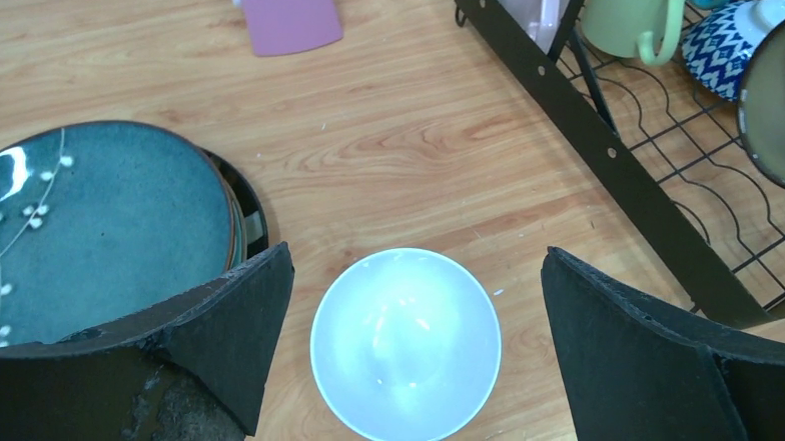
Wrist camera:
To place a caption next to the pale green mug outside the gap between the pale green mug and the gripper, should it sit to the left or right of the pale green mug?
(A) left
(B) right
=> B
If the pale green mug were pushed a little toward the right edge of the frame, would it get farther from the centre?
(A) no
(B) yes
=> B
